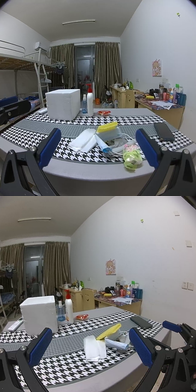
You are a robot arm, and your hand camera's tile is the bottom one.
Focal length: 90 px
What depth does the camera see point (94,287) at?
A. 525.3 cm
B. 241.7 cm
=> B
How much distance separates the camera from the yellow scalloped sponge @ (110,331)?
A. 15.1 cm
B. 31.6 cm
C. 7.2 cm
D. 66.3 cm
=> B
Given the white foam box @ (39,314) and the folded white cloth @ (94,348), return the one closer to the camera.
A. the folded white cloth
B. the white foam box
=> A
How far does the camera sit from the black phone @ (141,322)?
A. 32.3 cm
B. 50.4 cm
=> B
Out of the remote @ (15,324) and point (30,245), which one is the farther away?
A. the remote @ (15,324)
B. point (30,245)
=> B
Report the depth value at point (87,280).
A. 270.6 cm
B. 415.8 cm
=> A
